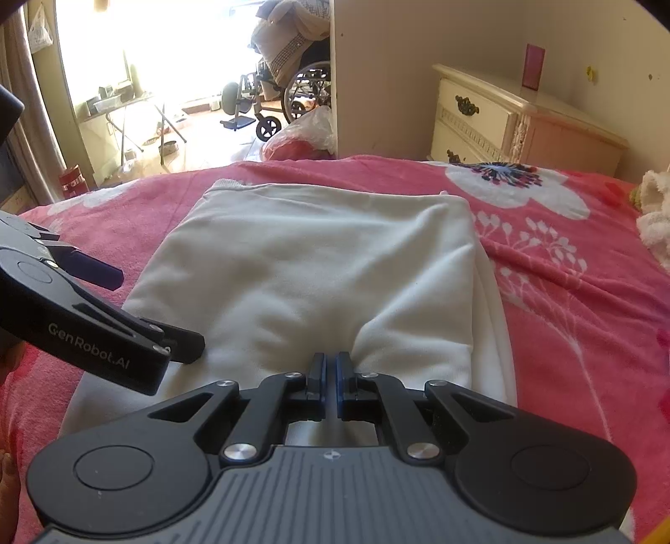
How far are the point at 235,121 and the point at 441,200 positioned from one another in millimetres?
1860

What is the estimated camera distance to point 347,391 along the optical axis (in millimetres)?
97

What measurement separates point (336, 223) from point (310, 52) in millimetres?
1470

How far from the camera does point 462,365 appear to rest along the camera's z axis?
134 millimetres

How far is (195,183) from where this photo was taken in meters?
0.339

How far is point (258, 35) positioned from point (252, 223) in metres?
1.457

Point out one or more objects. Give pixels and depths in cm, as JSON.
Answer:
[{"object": "wheelchair", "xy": [293, 92], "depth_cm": 148.9}, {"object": "white garment", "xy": [318, 260], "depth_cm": 20.1}, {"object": "pink flowered blanket", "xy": [565, 293], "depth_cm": 21.0}]

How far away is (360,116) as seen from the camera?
113.8cm

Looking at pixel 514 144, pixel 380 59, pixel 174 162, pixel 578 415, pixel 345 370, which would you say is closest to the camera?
pixel 345 370

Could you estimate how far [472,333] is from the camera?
6.61 inches

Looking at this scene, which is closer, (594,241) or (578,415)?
(578,415)

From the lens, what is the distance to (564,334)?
185 mm

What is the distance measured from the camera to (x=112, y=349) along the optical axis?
10.1 centimetres

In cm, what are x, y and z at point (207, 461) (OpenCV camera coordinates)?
(-2.5, 3.4, 5.2)

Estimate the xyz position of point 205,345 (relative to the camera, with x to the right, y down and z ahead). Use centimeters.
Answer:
(-6.7, 2.9, 15.3)

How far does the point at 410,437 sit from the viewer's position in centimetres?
6.2

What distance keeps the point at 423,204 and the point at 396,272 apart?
7.5 cm
